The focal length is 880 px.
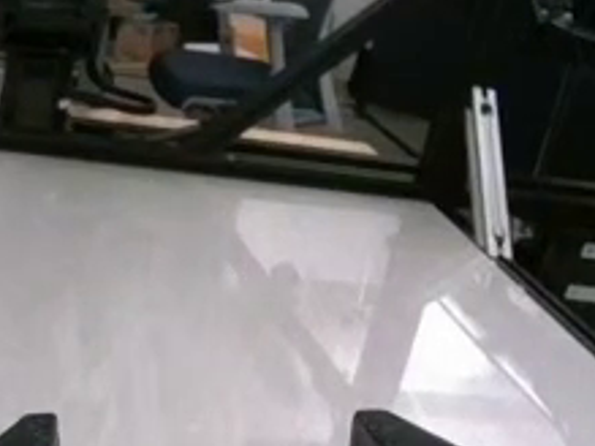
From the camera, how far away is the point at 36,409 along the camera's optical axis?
37.8cm

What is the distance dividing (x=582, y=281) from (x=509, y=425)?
462mm

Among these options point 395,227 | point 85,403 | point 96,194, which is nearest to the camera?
point 85,403

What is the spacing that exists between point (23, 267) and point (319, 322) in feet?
0.593

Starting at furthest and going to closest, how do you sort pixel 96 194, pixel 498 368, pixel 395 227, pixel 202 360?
pixel 395 227, pixel 96 194, pixel 498 368, pixel 202 360

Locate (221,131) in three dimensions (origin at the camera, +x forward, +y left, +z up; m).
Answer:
(0.769, 0.068, 0.078)

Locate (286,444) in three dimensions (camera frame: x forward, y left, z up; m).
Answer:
(0.407, 0.006, -0.102)

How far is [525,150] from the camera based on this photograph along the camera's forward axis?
2.905 feet

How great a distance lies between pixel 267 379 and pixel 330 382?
0.037m

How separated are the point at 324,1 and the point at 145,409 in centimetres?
228.8

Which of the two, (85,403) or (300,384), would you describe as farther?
(300,384)

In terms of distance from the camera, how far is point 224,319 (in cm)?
50.9

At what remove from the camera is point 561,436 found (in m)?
0.481

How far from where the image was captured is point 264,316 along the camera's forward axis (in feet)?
1.730

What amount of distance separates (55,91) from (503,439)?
1.474 ft

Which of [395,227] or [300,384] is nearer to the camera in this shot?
[300,384]

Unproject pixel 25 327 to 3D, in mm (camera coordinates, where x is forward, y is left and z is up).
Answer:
(443, 142, -54)

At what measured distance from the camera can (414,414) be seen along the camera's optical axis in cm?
46.3

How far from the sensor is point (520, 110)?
86.9 cm

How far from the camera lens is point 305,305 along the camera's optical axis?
0.559 m

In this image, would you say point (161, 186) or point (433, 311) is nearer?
point (433, 311)

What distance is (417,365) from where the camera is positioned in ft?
1.702

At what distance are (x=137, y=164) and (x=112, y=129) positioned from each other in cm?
4.6
